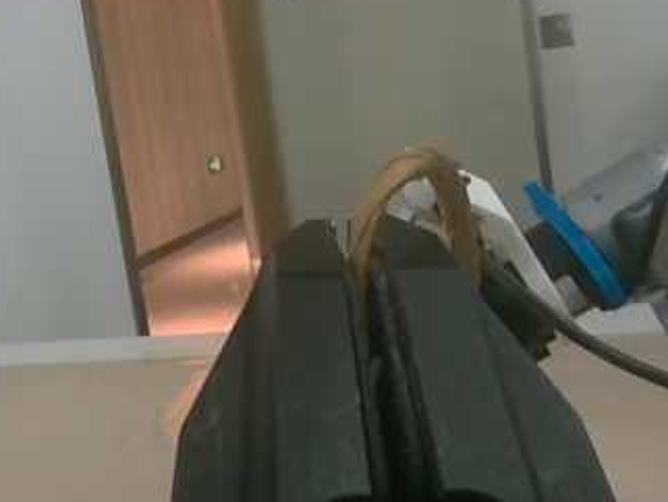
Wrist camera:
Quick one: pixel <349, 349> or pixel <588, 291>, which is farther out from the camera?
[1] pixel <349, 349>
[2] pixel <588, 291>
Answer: [2]
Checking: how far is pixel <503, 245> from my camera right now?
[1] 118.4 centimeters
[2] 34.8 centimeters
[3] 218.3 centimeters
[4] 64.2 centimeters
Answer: [2]
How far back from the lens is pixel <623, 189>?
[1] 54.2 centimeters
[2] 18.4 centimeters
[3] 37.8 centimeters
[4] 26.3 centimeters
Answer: [3]
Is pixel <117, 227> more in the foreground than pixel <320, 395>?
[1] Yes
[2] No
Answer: [2]
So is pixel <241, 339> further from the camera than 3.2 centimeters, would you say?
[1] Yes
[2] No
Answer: [1]
